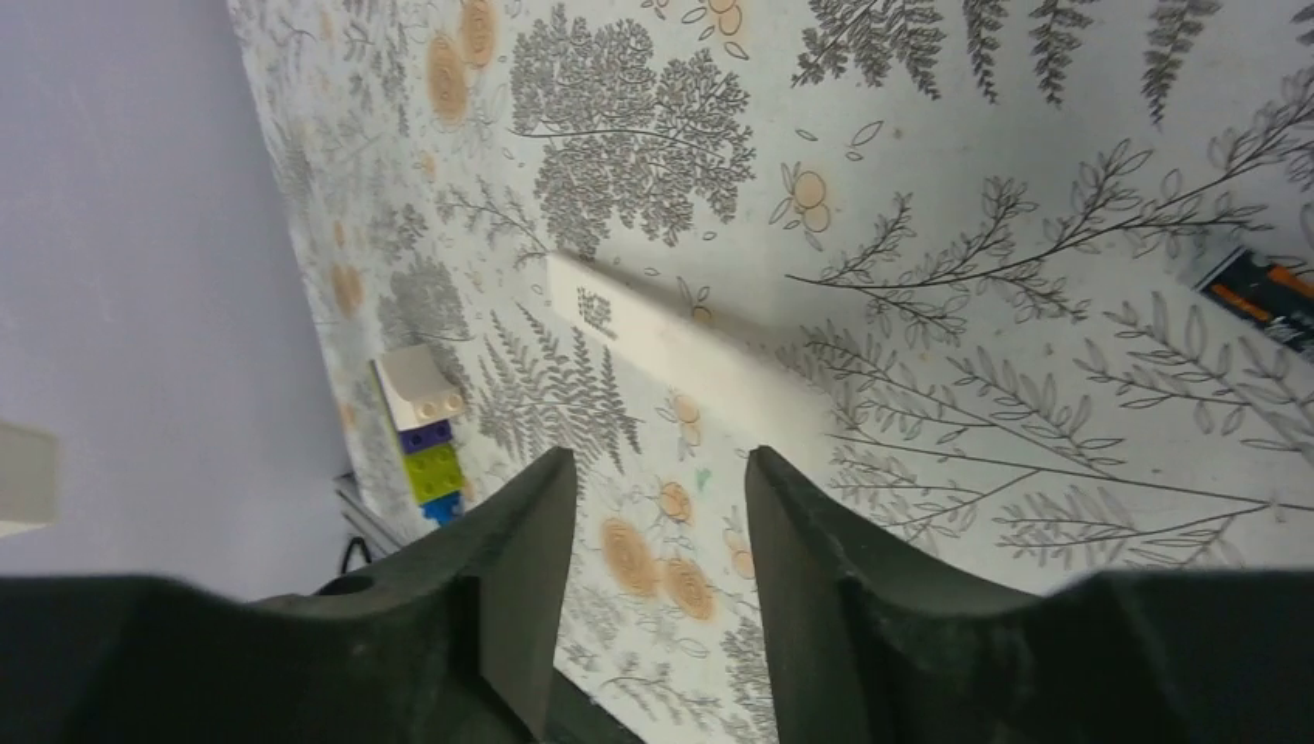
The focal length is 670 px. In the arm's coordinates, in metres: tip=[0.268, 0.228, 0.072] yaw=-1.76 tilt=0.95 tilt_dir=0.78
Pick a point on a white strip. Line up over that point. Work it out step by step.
White strip: at (755, 394)
Going straight down, the gripper lands at: (841, 382)
Error right in the picture: about -0.031 m
Error up in the picture: about -0.014 m
Picture right, in the arm's axes = (cos(yaw), sin(yaw)) = (cos(-1.76), sin(-1.76)) = (-0.188, -0.982)
Picture up, in the arm's axes = (-sin(yaw), cos(yaw)) = (0.982, -0.188)
Move = error right * picture right + error up * picture up = -0.031 * (-0.188, -0.982) + (-0.014) * (0.982, -0.188) = (-0.008, 0.033) m
Goal = tip + move = (0.268, 0.228) + (-0.008, 0.033) = (0.260, 0.261) m
Distance to move = sqrt((-0.008)^2 + 0.033^2) = 0.034 m
Lined up already (within 0.02 m)? 0.034 >= 0.02, so no
